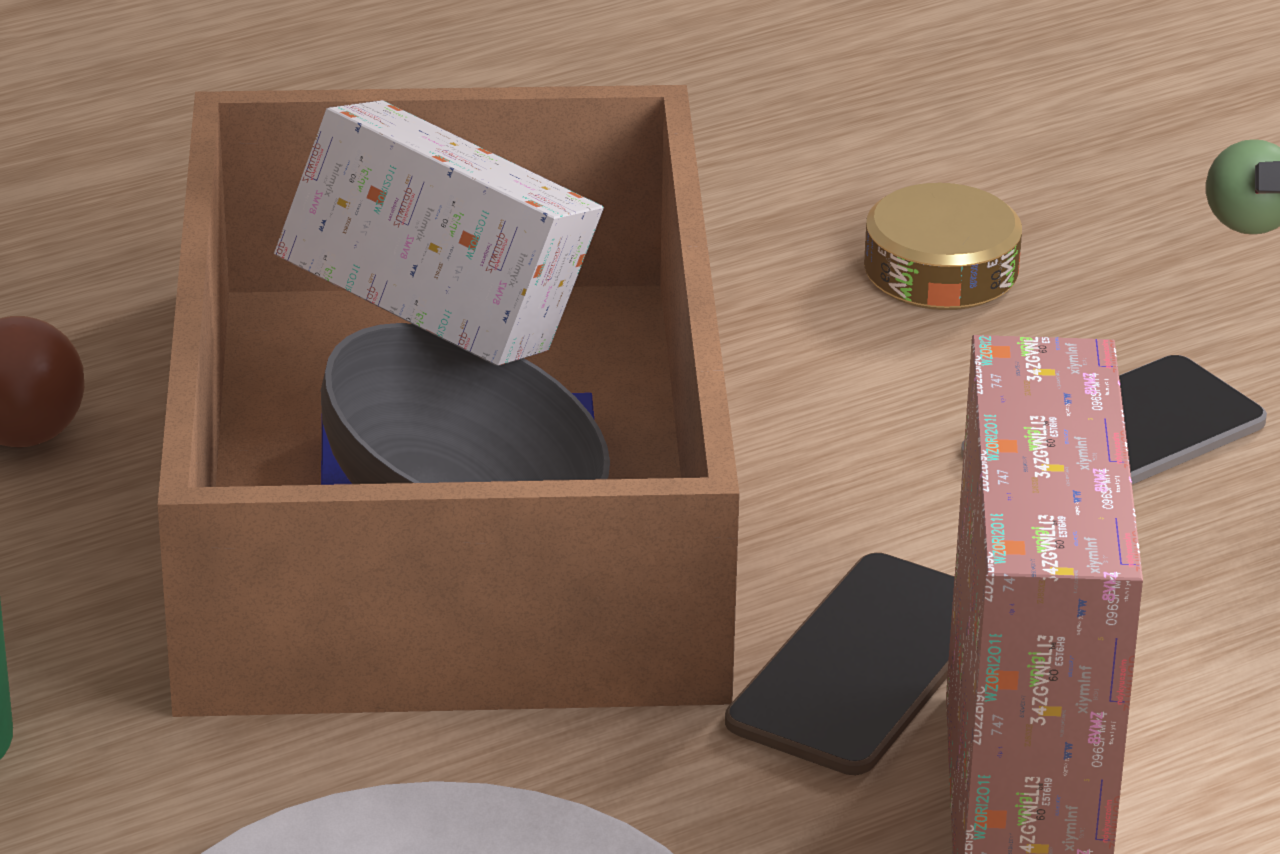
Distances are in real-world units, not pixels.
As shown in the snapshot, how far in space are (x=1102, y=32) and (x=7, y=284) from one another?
69.8 centimetres

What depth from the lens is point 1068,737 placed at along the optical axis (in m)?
1.581

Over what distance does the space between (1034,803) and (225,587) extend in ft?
1.271

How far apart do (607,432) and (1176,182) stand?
1.378 ft

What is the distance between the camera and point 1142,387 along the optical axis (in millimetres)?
2006

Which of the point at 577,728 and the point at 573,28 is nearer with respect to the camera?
the point at 577,728

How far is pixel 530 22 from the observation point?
2351mm

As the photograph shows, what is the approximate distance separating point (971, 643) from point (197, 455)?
0.395m

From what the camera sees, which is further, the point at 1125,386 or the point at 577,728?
the point at 1125,386

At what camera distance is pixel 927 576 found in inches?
73.38

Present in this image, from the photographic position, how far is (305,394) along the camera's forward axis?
6.560ft

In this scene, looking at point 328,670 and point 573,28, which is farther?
point 573,28

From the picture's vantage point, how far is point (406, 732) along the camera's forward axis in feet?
5.810

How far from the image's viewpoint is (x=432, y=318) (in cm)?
187.5

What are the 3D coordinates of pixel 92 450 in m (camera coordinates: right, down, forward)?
(-0.279, 0.012, 1.959)

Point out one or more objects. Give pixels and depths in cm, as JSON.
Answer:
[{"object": "box", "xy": [438, 231], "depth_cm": 186.7}]

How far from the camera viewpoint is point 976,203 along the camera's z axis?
6.915 ft

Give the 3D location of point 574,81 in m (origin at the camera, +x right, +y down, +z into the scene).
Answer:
(-0.039, -0.206, 2.290)
